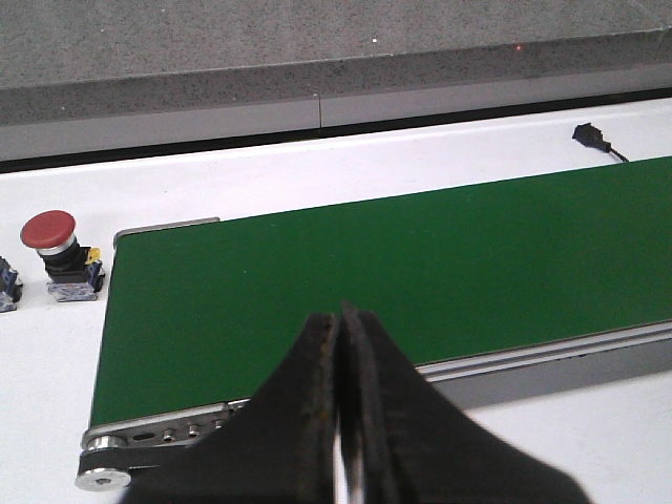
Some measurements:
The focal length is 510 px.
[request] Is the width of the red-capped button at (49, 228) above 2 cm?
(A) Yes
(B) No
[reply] A
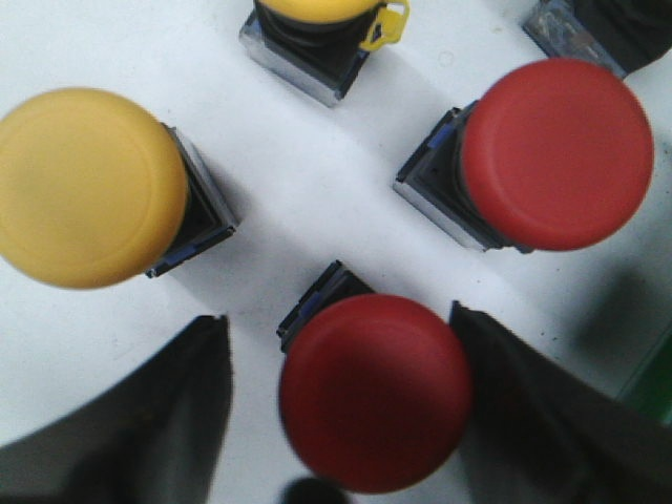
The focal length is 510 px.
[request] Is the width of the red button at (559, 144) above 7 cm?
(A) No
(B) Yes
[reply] A
